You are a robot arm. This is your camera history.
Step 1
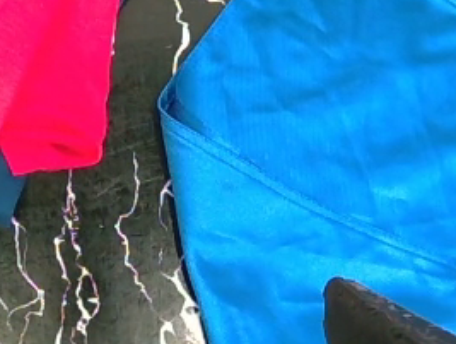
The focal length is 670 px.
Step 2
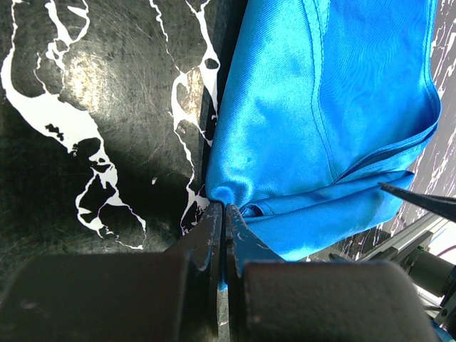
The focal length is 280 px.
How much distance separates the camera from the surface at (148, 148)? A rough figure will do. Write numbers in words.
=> Twelve centimetres
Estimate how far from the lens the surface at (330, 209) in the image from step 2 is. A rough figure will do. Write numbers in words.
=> Nineteen centimetres
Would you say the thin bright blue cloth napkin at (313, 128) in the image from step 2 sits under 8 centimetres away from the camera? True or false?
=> False
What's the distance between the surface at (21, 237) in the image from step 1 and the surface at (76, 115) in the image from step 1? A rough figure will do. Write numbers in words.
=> Seven centimetres
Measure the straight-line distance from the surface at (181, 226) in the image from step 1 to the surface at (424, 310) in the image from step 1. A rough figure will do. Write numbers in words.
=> Fourteen centimetres
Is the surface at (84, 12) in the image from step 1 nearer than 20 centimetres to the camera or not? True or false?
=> False
